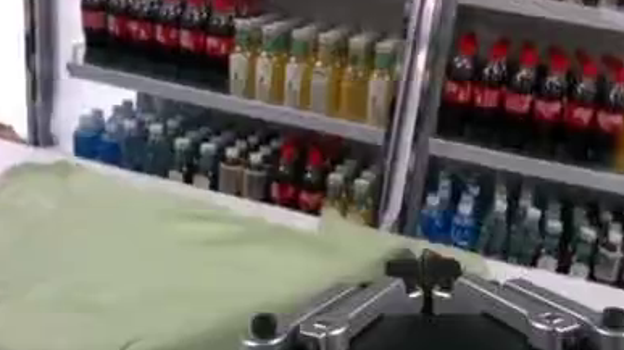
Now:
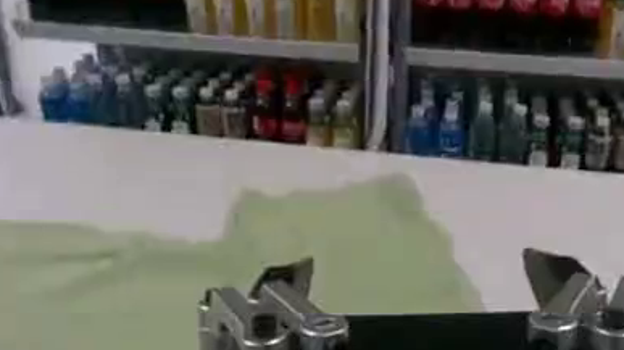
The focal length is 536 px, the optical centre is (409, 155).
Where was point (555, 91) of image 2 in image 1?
[570, 199]
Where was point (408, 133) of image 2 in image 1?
[421, 220]
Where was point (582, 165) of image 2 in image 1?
[591, 276]
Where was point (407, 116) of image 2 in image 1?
[422, 204]
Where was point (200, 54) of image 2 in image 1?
[233, 116]
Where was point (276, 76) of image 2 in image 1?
[301, 147]
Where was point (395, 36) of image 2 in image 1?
[421, 125]
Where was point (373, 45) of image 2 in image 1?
[398, 131]
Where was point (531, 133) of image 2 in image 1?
[542, 237]
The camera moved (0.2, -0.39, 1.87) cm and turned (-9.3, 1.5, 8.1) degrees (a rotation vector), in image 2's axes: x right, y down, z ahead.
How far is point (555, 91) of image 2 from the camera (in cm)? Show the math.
Same point in image 1: (570, 199)
Lens distortion: small
Without the rotation = (570, 199) rotated by (9.3, -1.5, -8.1) degrees = (554, 90)
Shift in x = 554 - 555 = -1 px, too small to triangulate
Depth ≈ 145.9 cm
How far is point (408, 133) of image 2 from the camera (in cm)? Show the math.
Same point in image 1: (421, 220)
Lens distortion: small
Without the rotation = (421, 220) rotated by (9.3, -1.5, -8.1) degrees = (410, 132)
Shift in x = 410 - 408 = 2 px, too small to triangulate
Depth ≈ 131.8 cm
